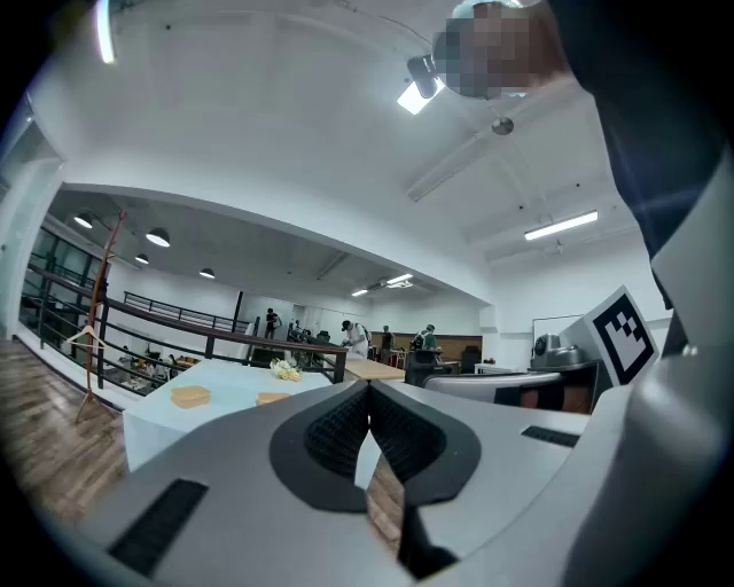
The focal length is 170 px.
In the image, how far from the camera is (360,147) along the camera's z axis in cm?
198.3

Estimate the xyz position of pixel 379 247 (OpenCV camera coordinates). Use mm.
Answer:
(178, -619, 2148)

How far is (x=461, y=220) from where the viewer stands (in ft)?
9.723

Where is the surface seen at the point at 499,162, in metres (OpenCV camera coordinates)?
(1.828, -1.821, 1.648)

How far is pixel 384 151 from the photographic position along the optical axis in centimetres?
201.3

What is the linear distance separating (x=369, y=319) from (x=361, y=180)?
5.484 metres

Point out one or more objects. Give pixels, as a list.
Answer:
- containers [192,397]

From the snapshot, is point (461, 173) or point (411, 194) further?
point (411, 194)

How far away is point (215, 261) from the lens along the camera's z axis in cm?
493.7

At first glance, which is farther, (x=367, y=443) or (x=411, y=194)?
(x=411, y=194)

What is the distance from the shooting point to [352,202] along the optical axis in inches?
82.05

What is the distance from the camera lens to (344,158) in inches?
83.58

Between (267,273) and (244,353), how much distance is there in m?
2.864

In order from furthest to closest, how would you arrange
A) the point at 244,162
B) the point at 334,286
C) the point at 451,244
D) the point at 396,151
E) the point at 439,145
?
the point at 334,286
the point at 451,244
the point at 396,151
the point at 439,145
the point at 244,162

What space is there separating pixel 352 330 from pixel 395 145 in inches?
131.59

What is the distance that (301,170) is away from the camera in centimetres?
180.4

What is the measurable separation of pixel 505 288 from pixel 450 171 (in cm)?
294.8

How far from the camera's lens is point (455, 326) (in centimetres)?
450.8
